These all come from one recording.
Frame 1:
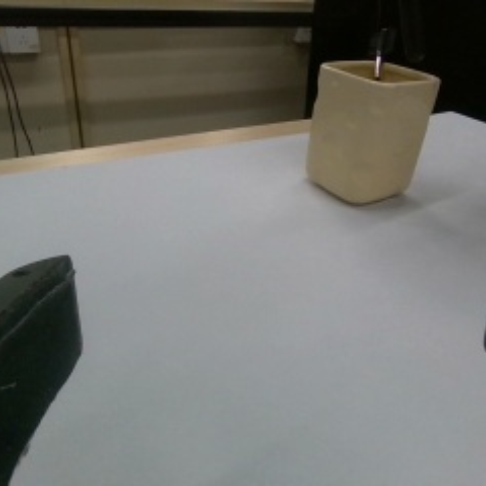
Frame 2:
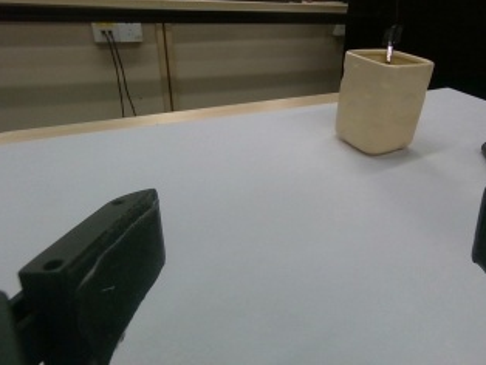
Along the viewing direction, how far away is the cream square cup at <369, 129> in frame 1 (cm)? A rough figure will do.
approx. 35 cm

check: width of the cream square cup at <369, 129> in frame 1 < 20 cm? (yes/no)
yes

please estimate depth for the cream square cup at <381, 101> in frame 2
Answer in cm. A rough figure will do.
approx. 37 cm

